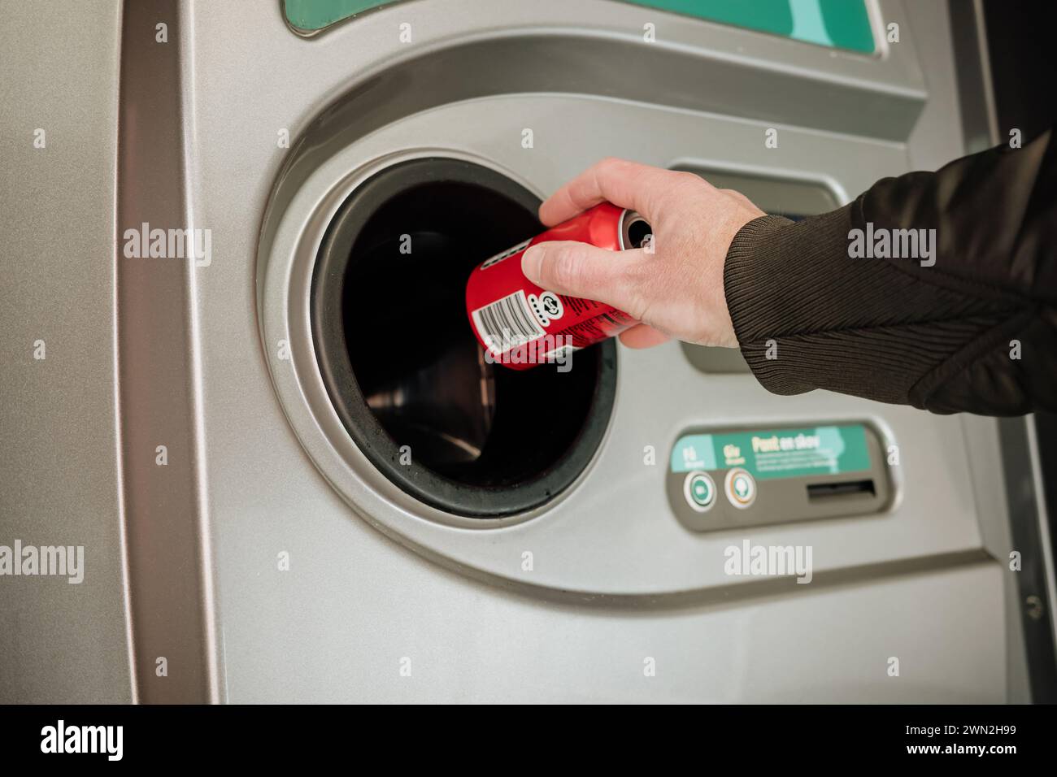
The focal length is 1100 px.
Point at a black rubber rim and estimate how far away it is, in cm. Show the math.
Pixel: (349, 383)
Edges: (349, 196), (520, 510)
Span in the image = √((520 − 349)² + (510 − 196)²) = 358 px
Physical span ≈ 19.5 cm
Distance from the camera = focal length × physical span / span in the image = 1100 × 19.5 / 358 = 59.9 cm
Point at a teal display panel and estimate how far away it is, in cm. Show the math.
Pixel: (776, 475)
Edges: (666, 482), (888, 467)
Span in the image = √((888 − 666)² + (482 − 467)²) = 223 px
Physical span ≈ 14.3 cm
Distance from the camera = focal length × physical span / span in the image = 1100 × 14.3 / 223 = 70.5 cm
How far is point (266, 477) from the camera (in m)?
0.537
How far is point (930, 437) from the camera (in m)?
0.762
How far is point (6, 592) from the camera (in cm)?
51.0
